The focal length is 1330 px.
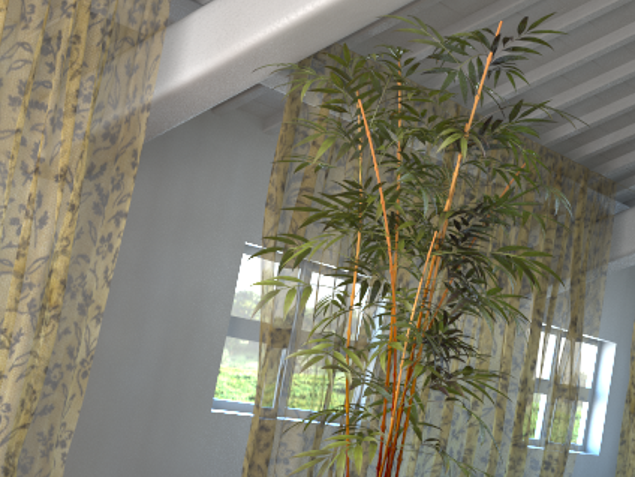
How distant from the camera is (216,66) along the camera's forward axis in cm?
553

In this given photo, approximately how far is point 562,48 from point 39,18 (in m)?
4.58

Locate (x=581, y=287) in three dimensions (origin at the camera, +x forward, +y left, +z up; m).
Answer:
(15.56, -3.11, -0.57)

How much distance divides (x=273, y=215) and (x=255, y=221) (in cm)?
554

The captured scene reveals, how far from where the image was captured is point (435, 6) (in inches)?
257

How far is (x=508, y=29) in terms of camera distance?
22.6 feet

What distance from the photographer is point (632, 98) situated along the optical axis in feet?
26.0

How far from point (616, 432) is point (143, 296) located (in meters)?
5.74

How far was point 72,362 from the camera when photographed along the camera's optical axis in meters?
9.61

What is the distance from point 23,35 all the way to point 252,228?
371 cm

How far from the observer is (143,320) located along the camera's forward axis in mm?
6837

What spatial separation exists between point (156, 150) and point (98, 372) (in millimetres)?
1136

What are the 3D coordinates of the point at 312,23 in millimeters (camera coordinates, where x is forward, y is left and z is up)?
(5321, 21, 868)

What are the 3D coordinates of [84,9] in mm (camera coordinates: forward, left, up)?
(16342, 2864, 2815)

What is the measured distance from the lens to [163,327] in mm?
6961

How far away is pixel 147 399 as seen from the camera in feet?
22.7

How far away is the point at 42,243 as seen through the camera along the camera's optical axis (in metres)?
9.50

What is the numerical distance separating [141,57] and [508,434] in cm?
483
